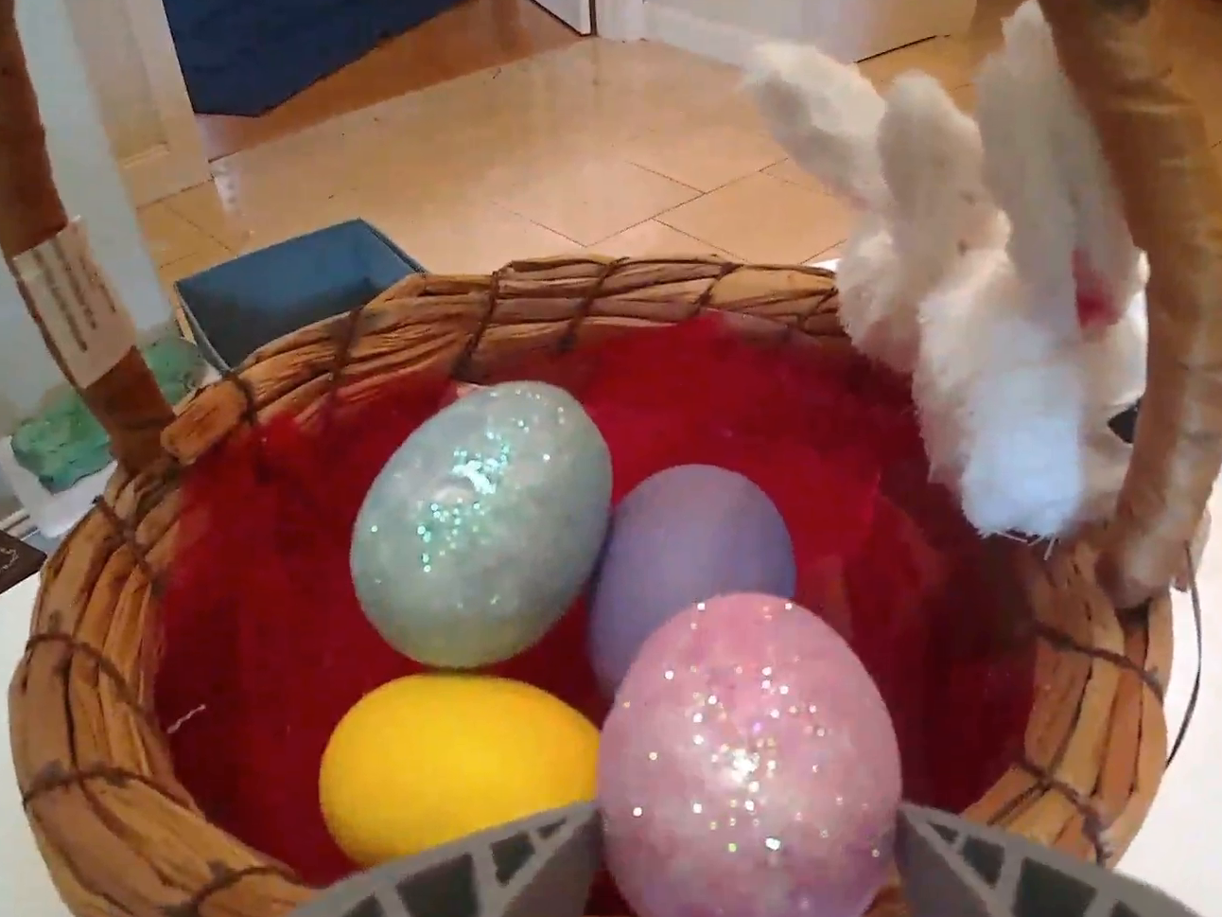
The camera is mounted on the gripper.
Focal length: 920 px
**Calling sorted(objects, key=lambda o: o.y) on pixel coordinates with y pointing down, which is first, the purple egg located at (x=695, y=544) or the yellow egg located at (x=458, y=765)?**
the purple egg

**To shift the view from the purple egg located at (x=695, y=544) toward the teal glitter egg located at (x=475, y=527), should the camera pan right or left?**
left

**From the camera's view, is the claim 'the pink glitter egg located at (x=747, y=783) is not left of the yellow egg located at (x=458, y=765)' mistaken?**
no

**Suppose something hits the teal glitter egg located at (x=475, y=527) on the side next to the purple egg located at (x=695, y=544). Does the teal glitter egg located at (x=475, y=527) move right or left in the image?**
left

